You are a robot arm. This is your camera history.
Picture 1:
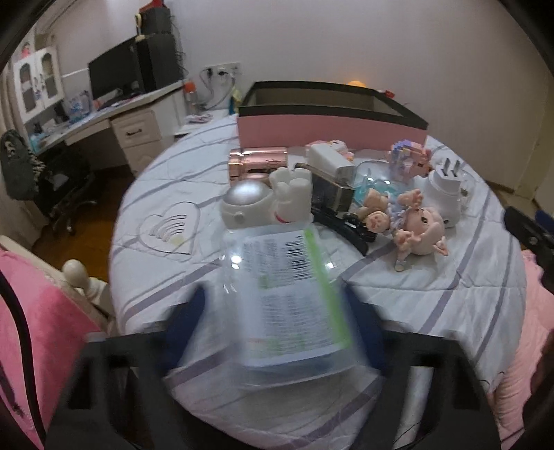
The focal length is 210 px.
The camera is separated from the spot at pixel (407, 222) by 13.2 centimetres.
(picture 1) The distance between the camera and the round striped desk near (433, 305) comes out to 10.8 centimetres.
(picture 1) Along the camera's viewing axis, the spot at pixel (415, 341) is 5.8 centimetres out.
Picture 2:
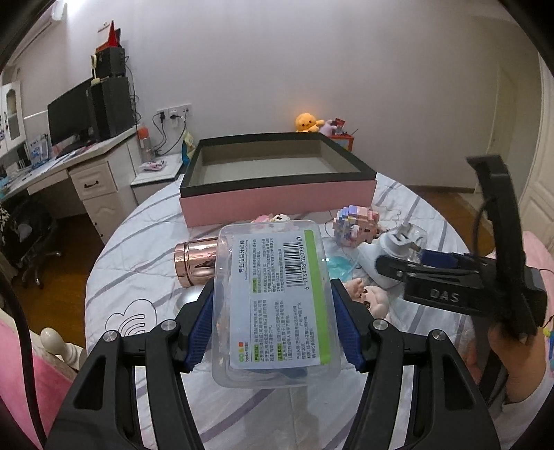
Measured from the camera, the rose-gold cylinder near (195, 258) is 17.3 centimetres away.
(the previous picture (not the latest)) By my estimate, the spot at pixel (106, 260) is 97.5 centimetres from the camera.
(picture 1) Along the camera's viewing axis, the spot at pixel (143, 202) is 19.1 centimetres out.
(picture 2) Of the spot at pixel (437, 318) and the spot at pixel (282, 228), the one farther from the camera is the spot at pixel (437, 318).
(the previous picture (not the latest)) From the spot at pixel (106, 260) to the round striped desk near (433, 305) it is 140.2 centimetres.
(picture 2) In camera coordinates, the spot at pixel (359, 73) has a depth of 109.3 centimetres.
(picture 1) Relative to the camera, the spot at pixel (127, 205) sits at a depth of 19.0 centimetres.
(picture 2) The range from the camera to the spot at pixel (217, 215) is 26.3 centimetres.
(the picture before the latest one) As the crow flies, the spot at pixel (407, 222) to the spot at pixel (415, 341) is 9.8 centimetres.
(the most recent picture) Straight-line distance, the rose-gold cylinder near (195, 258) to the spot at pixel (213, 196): 9.8 centimetres.
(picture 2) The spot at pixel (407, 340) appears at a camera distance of 6.4 centimetres.
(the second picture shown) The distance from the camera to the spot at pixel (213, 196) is 24.7 centimetres.
